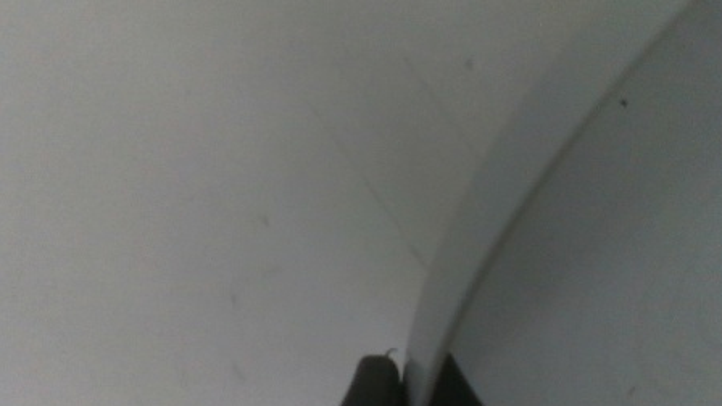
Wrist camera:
### What's the camera's distance to the point at (13, 160)? Use a full sentence.
The point at (13, 160) has a depth from the camera of 15.0 cm.

### Could you check if the point at (463, 120) is closer to the camera than 30 cm? Reply YES or NO.
YES

### How much farther off is the point at (160, 195) than the point at (664, 86)? Use a full sentence.
Relative to the camera, the point at (160, 195) is deeper than the point at (664, 86) by 4.9 cm.

### So how far away from us is the point at (278, 7) in this picture? Use a full sentence.
The distance between the lens and the point at (278, 7) is 15.3 cm.

### Please determine how far apart the point at (160, 195) and the point at (463, 120) are. Use a full sentence.
The point at (160, 195) and the point at (463, 120) sit about 7.0 cm from each other.

